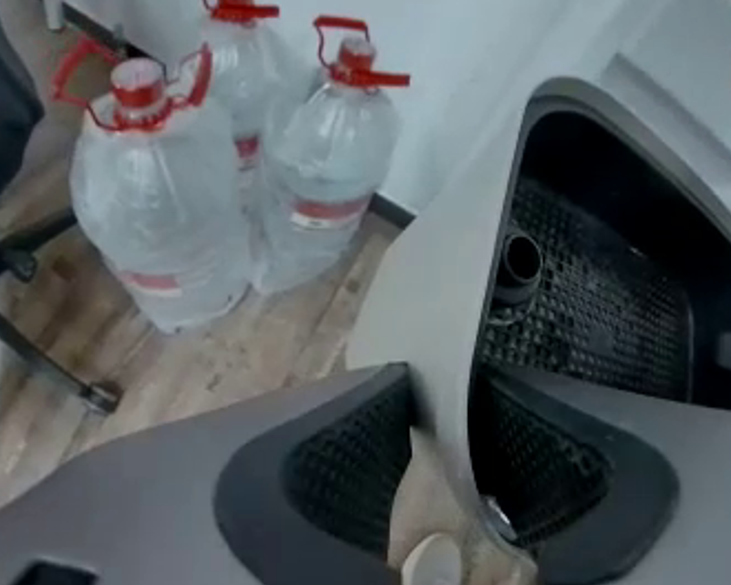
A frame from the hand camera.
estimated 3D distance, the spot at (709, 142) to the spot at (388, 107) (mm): 482
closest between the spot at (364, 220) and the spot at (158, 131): spot at (158, 131)
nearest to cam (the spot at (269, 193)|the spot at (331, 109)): spot at (331, 109)
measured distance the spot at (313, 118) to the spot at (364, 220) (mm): 427
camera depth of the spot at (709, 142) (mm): 220
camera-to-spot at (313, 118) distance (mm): 495
